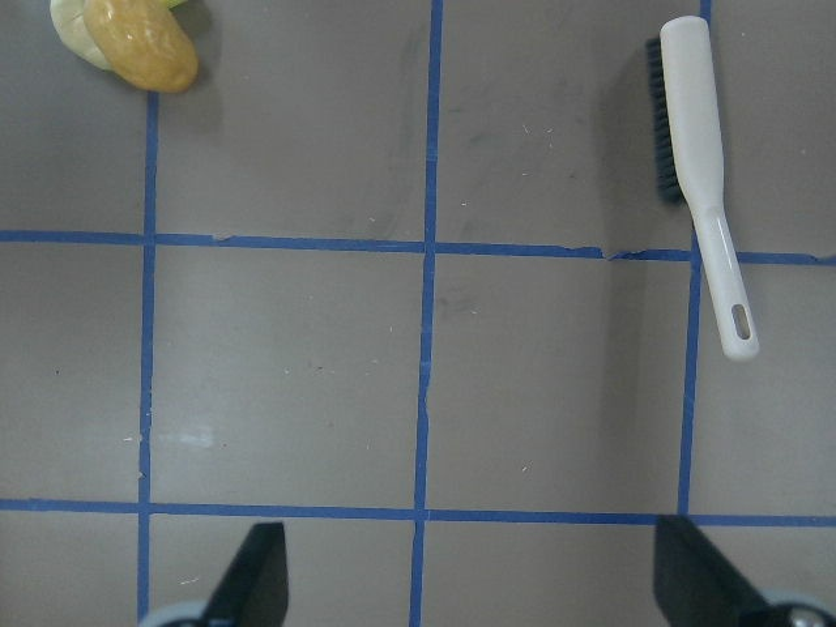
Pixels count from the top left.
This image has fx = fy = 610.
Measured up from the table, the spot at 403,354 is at 0.0 cm.
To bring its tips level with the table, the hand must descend 37.6 cm.
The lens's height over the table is 53.3 cm.
